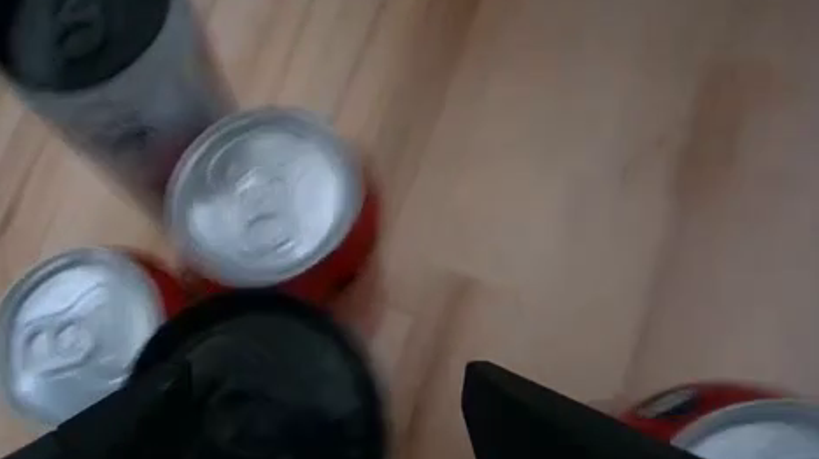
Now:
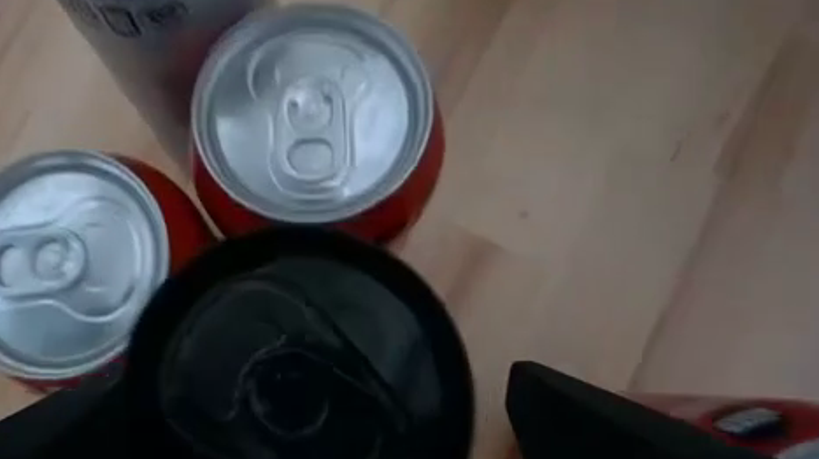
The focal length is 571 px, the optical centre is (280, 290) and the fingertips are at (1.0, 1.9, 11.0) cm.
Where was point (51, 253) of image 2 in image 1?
[69, 334]
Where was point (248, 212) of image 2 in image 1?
[220, 280]
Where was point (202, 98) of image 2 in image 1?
[173, 196]
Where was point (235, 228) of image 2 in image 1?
[209, 294]
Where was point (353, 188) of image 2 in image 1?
[302, 250]
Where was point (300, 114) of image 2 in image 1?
[251, 198]
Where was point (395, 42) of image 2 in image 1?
[318, 133]
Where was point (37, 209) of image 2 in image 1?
[56, 300]
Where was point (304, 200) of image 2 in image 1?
[264, 264]
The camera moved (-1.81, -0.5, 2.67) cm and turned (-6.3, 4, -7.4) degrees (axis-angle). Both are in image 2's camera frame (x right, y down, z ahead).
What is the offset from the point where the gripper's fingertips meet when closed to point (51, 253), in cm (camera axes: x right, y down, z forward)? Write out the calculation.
Same point in image 1: (69, 334)
Lens distortion: small
With the camera's turn undone = (69, 334) rotated by (6.3, -4, 7.4) degrees = (22, 241)
Shift in x = 22 - 51 = -29 px
Pixels from centre = 22 - 280 = -258 px
Depth = (focal length · move right - pixels from centre · move ahead) / shift = (571 · (-1.81) - (-258) · 2.67) / (-29) = (-1033.51 - (-688.86)) / (-29) = -344.65 / (-29) = 11.9 cm
Right of the camera = (x - centre x) · depth / focal length = (51 - 280) · 11.9 / 571 = -4.8 cm
Down from the camera = (y - centre y) · depth / focal length = (253 - 290) · 11.9 / 571 = -0.8 cm
Offset = (right, down, depth) - fingertips = (-4.8, -0.8, 11.9) - (1.0, 1.9, 11.0) = (-5.8, -2.7, 0.9) cm
Would the fingertips close on that exact spot? no
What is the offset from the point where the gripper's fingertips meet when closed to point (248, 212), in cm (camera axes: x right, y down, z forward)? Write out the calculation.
Same point in image 1: (220, 280)
Lens distortion: small
With the camera's turn undone = (220, 280) rotated by (6.3, -4, 7.4) degrees = (185, 206)
Shift in x = 185 - 248 = -63 px
Pixels from centre = 185 - 280 = -95 px
Depth = (focal length · move right - pixels from centre · move ahead) / shift = (571 · (-1.81) - (-95) · 2.67) / (-63) = (-1033.51 - (-253.65)) / (-63) = -779.86 / (-63) = 12.4 cm
Right of the camera = (x - centre x) · depth / focal length = (248 - 280) · 12.4 / 571 = -0.7 cm
Down from the camera = (y - centre y) · depth / focal length = (212 - 290) · 12.4 / 571 = -1.7 cm
Offset = (right, down, depth) - fingertips = (-0.7, -1.7, 12.4) - (1.0, 1.9, 11.0) = (-1.7, -3.6, 1.4) cm
Would the fingertips close on that exact spot? no
